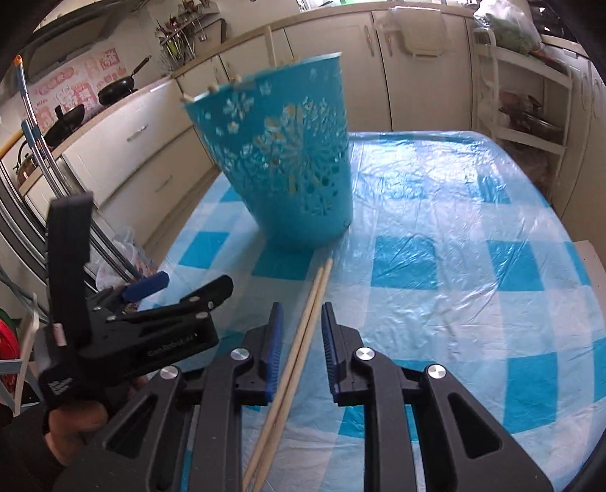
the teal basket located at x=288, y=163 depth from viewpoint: 5.7 inches.
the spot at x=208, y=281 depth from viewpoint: 8.9 inches.
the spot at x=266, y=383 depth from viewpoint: 2.8 inches.
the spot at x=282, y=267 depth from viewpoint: 8.4 inches.
